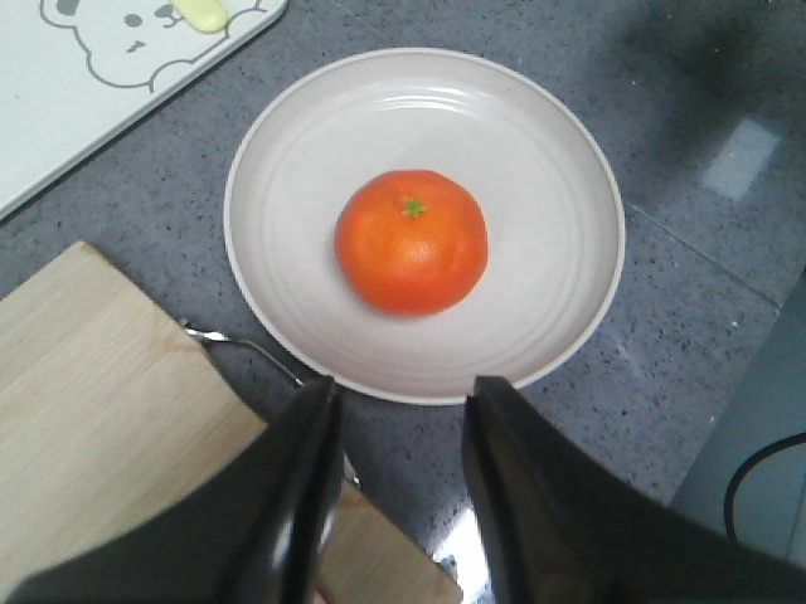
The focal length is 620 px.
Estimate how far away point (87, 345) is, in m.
0.277
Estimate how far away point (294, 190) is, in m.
0.332
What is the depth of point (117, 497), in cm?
25.5
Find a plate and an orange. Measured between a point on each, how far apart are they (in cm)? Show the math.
Plate: pixel (455, 113), depth: about 36.0 cm
Orange: pixel (409, 229), depth: about 26.6 cm
Difference across the image: about 7.9 cm
Depth difference = 36.0 - 26.6 = 9.4 cm
Total distance = sqrt(difference across the image^2 + depth difference^2) = sqrt(7.9^2 + 9.4^2) = 12.3 cm
